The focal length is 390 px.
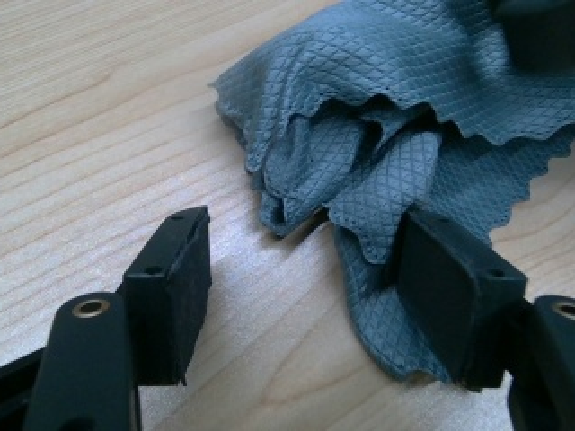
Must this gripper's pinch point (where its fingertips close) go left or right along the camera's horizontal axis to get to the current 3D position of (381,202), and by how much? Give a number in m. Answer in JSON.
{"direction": "right", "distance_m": 0.018}

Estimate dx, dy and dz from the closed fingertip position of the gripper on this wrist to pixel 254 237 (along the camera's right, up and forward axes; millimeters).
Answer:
(-14, 1, 1)

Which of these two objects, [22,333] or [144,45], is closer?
[22,333]

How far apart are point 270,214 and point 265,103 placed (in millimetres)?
30

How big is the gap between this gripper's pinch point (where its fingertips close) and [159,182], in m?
0.050

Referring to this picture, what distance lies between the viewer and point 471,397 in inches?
3.77

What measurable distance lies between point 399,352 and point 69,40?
171mm

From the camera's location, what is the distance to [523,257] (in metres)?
0.117

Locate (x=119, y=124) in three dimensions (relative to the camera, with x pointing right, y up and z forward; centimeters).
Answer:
(-6.0, 3.2, 13.5)

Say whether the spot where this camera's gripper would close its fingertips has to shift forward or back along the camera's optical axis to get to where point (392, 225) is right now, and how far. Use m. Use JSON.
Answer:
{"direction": "back", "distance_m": 0.023}

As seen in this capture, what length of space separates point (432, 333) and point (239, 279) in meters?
0.052

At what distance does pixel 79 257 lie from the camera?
0.357ft

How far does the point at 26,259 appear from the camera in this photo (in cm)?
10.7

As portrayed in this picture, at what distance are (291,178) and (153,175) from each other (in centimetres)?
5.4

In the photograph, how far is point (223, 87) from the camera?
111 millimetres

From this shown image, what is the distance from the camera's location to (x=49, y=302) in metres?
0.102

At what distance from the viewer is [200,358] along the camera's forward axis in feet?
0.318

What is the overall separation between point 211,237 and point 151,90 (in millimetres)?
68

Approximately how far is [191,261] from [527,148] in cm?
10.5

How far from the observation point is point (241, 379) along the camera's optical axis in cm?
9.5

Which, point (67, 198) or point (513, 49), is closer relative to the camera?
point (513, 49)

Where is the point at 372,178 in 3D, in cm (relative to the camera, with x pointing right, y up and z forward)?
(2.0, 0.9, 9.6)

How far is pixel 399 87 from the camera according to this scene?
0.090 metres

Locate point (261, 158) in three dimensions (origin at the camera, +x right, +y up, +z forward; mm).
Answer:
(-7, 14, 97)

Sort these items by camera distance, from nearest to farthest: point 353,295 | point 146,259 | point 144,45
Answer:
point 146,259 < point 353,295 < point 144,45

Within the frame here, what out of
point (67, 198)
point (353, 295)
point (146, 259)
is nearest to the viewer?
point (146, 259)
